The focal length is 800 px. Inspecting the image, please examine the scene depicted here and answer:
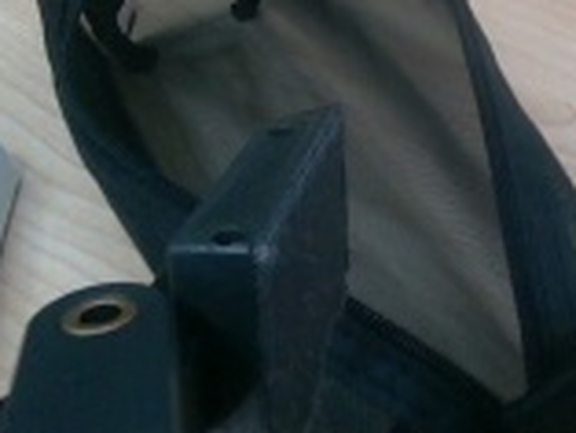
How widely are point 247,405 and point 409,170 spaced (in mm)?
175

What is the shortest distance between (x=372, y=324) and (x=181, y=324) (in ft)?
0.224

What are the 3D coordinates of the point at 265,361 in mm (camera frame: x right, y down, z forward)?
(-2, 13, 76)

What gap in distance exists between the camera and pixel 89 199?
0.830ft

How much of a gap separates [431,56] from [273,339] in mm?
209

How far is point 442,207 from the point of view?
0.234m

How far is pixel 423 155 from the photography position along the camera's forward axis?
24.6cm

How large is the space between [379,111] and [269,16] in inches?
2.35

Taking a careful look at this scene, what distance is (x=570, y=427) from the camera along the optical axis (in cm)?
11.4

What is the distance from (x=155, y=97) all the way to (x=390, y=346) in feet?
0.530

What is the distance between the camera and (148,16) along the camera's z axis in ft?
0.955

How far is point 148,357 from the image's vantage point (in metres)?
0.067

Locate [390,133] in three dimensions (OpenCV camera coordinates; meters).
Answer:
(0.033, -0.026, 0.254)

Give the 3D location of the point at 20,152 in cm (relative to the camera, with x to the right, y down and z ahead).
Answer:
(-8.0, -2.1, 26.8)

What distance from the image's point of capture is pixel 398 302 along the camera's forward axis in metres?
0.218

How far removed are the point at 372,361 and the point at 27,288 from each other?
131mm

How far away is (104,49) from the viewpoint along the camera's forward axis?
0.272m

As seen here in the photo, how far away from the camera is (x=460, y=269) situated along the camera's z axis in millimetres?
221
